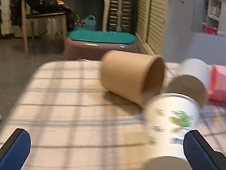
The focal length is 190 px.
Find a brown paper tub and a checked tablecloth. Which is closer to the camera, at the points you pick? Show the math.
Brown paper tub: at (132, 77), depth ≈ 27.1 cm
Checked tablecloth: at (82, 144), depth ≈ 22.7 cm
Compare the depths: 22.7 < 27.1
Closer to the camera: checked tablecloth
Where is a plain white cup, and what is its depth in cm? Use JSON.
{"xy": [190, 80], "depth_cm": 26.4}
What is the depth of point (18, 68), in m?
1.603
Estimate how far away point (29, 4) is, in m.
1.603
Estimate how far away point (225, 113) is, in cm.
28.7
